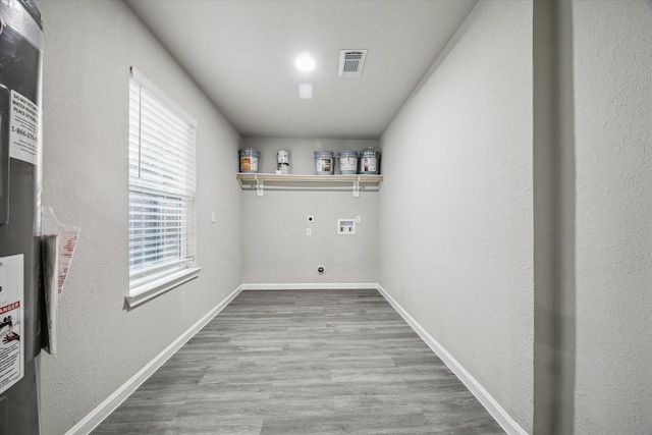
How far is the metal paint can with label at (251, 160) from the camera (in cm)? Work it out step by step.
Edge pixels: (249, 147), (249, 173)
Actual span: about 35.7 cm
Apparent span = 173 - 147 = 26 px
Focal length: about 250 px
Depth = focal length * actual span / apparent span = 250 * 35.7 / 26 = 343.3 cm
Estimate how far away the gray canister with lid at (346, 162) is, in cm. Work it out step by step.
Edge pixels: (348, 150), (348, 174)
Actual span: about 35.1 cm
Apparent span = 174 - 150 = 24 px
Depth = focal length * actual span / apparent span = 250 * 35.1 / 24 = 365.6 cm
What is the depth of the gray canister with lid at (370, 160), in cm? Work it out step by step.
Edge pixels: (370, 147), (370, 174)
Actual span: about 39.6 cm
Apparent span = 174 - 147 = 27 px
Depth = focal length * actual span / apparent span = 250 * 39.6 / 27 = 366.7 cm
